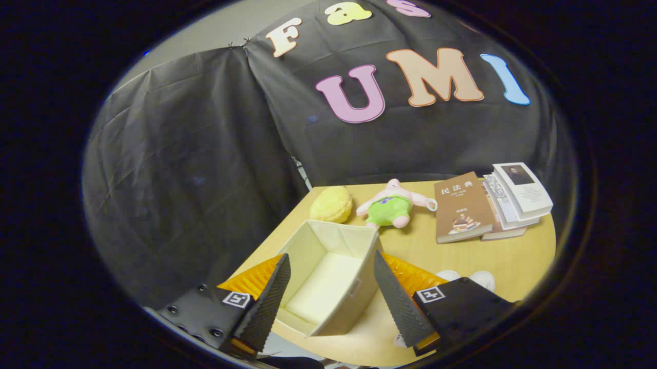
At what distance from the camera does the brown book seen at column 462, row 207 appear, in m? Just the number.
0.371
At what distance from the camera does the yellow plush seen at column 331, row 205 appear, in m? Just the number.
0.585
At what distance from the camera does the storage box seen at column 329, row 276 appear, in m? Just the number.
0.402
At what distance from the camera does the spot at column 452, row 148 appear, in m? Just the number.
0.588
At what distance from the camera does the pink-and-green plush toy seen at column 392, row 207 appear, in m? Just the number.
0.441
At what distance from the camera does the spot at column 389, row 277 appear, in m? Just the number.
0.099
